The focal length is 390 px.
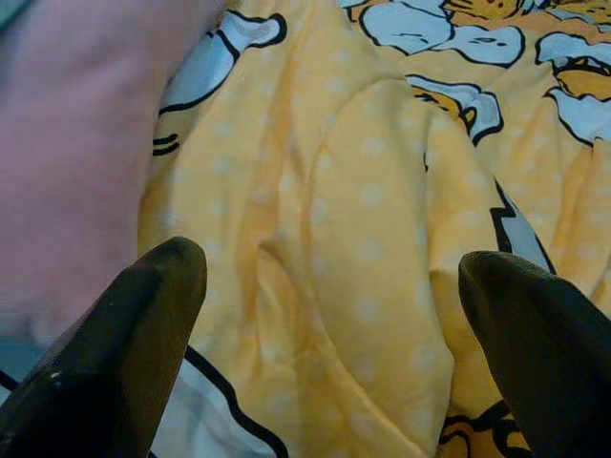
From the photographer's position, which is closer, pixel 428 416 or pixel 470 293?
pixel 470 293

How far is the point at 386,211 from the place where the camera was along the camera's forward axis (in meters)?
0.18

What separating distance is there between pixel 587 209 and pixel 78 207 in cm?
30.3

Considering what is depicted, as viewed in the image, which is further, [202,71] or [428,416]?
[202,71]

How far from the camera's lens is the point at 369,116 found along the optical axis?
0.21 m

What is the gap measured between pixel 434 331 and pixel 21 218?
17.7 cm

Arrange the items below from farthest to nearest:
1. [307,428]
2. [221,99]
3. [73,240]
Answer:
1. [221,99]
2. [307,428]
3. [73,240]

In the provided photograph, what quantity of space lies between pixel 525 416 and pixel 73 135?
0.19 metres

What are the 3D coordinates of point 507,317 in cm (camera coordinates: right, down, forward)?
(4.3, 1.9, 8.1)

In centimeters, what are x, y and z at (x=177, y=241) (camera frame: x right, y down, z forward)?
(-3.3, 0.4, 9.7)

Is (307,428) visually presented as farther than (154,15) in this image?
No

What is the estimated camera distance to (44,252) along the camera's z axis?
155mm

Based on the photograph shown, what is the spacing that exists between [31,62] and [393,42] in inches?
13.94

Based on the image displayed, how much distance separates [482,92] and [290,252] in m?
0.26

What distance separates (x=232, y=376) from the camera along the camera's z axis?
0.19 m

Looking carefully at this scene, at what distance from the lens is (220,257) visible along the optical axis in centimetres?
21.3

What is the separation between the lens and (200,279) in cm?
9.9

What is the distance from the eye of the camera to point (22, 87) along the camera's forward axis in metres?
0.16

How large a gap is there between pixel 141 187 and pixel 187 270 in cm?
13.2

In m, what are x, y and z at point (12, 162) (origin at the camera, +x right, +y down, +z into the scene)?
(-0.115, -0.025, 0.150)

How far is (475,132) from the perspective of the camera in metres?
0.31

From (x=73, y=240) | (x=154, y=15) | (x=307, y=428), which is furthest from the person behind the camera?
(x=154, y=15)

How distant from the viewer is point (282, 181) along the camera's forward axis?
0.21 metres
